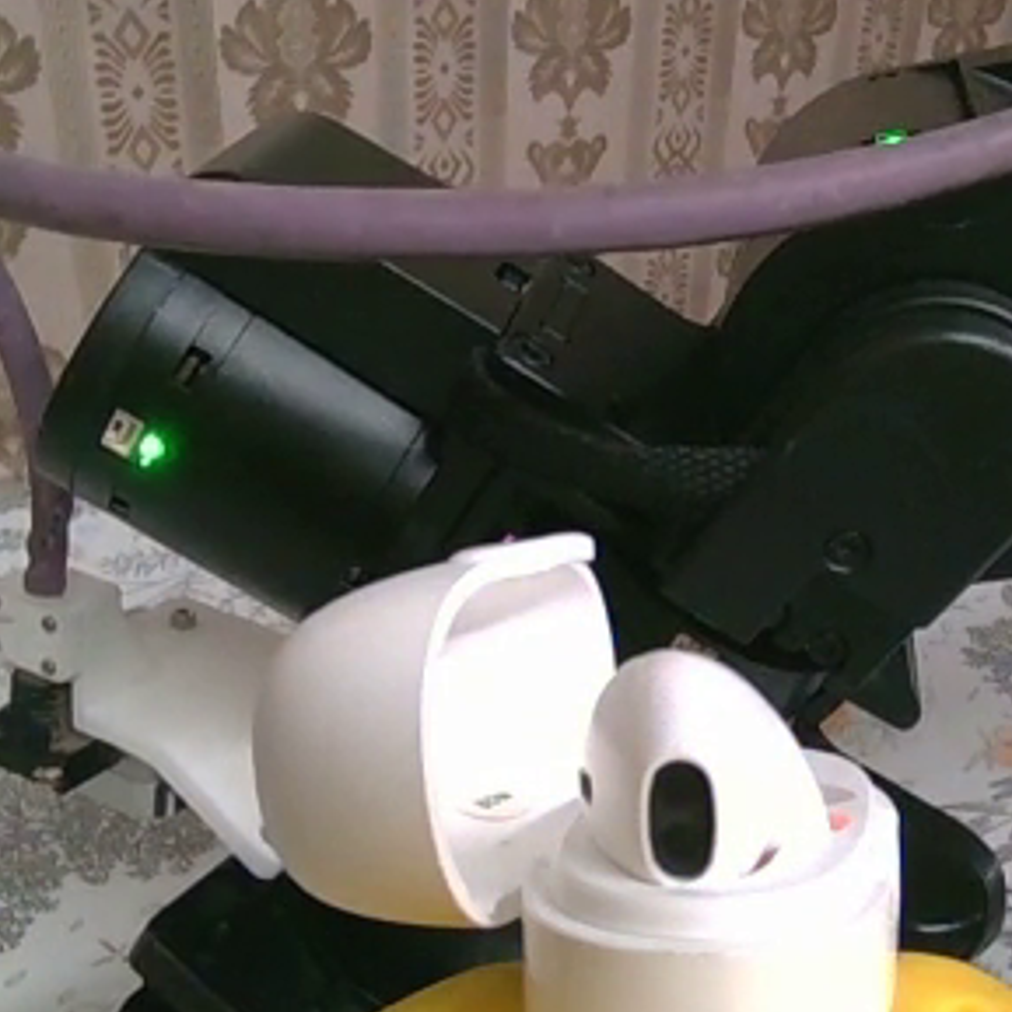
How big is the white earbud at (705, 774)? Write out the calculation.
True size ≈ 1.2 cm
Edges: (705, 660), (705, 884)
Size in pixels = 884 - 660 = 224 px
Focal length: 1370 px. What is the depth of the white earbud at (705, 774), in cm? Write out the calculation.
Depth = focal length × true size / size in pixels = 1370 × 1.2 / 224 = 7.3 cm
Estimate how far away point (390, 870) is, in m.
0.07
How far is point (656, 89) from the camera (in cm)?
71.2
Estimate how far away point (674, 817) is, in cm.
7.1
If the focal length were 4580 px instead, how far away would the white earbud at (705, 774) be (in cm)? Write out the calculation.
Depth = focal length × true size / size in pixels = 4580 × 1.2 / 224 = 24.5 cm
